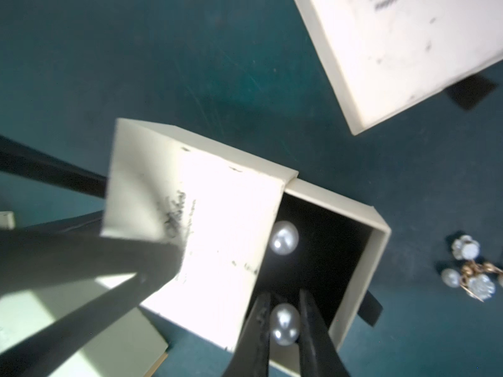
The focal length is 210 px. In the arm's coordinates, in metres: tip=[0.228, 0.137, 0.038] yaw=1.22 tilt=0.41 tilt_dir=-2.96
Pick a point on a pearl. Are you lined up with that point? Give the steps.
Pearl: at (284, 238)
Spot straight below the gripper: (288, 271)
Error right in the picture ≈ 0.002 m
Error up in the picture ≈ 0.029 m
Picture right, in the arm's axes = (cos(yaw), sin(yaw)) = (cos(1.22), sin(1.22)) = (0.344, 0.939)
Picture up, in the arm's axes = (-sin(yaw), cos(yaw)) = (-0.939, 0.344)
Move = error right × picture right + error up × picture up = 0.002 × (0.344, 0.939) + 0.029 × (-0.939, 0.344) = (-0.027, 0.012) m
New position = tip + move = (0.228, 0.137) + (-0.027, 0.012) = (0.201, 0.149) m
Distance to move = √((-0.027)² + 0.012²) = 0.030 m
Lined up (within 0.02 m)? 0.030 ≥ 0.02, so no
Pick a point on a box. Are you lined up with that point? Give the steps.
Box: at (194, 194)
Spot straight below the gripper: (288, 271)
Error right in the picture ≈ -0.036 m
Error up in the picture ≈ 0.048 m
Picture right, in the arm's axes = (cos(yaw), sin(yaw)) = (cos(1.22), sin(1.22)) = (0.344, 0.939)
Picture up, in the arm's axes = (-sin(yaw), cos(yaw)) = (-0.939, 0.344)
Move = error right × picture right + error up × picture up = -0.036 × (0.344, 0.939) + 0.048 × (-0.939, 0.344) = (-0.057, -0.017) m
New position = tip + move = (0.228, 0.137) + (-0.057, -0.017) = (0.171, 0.120) m
Distance to move = √((-0.057)² + (-0.017)²) = 0.059 m
Lined up (within 0.02 m)? 0.059 ≥ 0.02, so no
